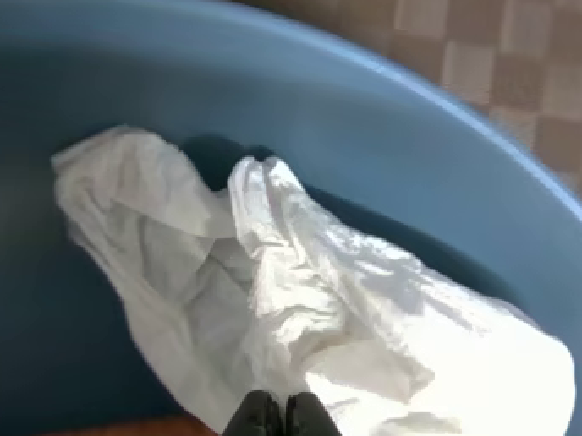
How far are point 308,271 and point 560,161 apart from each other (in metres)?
0.07

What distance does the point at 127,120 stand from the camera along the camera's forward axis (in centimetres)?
9.9

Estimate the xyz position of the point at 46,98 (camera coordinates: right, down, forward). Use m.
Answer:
(-0.040, -0.019, 0.089)

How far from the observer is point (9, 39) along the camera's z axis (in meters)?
0.07

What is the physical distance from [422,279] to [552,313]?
0.02m

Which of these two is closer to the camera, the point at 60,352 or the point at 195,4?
the point at 195,4

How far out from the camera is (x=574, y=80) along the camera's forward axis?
0.13 meters

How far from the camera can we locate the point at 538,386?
0.324 feet

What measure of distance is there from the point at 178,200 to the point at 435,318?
0.05 meters

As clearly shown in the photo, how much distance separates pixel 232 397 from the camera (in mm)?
99

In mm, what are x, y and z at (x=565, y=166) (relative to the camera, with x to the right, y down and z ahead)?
(64, -12, 128)

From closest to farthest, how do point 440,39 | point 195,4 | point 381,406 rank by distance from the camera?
point 195,4, point 381,406, point 440,39

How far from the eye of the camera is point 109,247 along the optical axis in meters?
0.10

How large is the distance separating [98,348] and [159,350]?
0.059 feet

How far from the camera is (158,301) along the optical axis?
10.4cm

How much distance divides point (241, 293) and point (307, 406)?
3.0 cm

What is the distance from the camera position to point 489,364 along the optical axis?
0.10 metres

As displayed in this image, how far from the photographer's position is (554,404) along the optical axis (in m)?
0.10

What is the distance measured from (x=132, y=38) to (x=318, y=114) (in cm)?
3.0

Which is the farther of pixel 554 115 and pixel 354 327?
pixel 554 115

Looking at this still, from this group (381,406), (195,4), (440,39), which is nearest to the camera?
(195,4)

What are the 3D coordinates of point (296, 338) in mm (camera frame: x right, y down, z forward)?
(1, 22, 97)

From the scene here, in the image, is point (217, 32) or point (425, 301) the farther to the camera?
point (425, 301)
